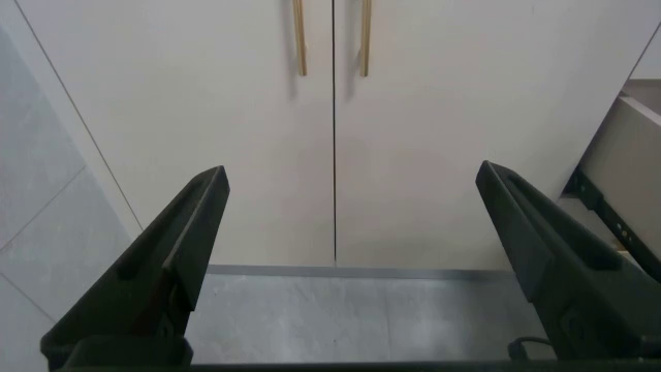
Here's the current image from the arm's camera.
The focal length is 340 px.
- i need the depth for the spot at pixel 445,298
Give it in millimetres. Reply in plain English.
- Roughly 865 mm.
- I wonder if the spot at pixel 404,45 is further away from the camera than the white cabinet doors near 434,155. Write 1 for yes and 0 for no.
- 0
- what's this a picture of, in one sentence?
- it's a gripper's view of a pale double-door cabinet standing over a grey floor.
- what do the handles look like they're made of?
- brass or gold-toned metal
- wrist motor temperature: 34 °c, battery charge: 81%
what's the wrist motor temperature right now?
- the wrist motor is at 34 °c.
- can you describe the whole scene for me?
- two pale cabinet doors with slim gold-toned handles fill most of the view, with a grey floor below and a grey tiled-looking surface on the left. two dark gripper fingers reach in from the bottom corners. on the right there's what looks like an open drawer or compartment, and a bit of black cable shows near the bottom.
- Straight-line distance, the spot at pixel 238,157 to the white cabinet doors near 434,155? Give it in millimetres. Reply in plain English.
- 345 mm
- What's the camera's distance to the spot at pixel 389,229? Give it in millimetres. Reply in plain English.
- Somewhere near 717 mm.
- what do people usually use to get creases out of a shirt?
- an iron or a steamer
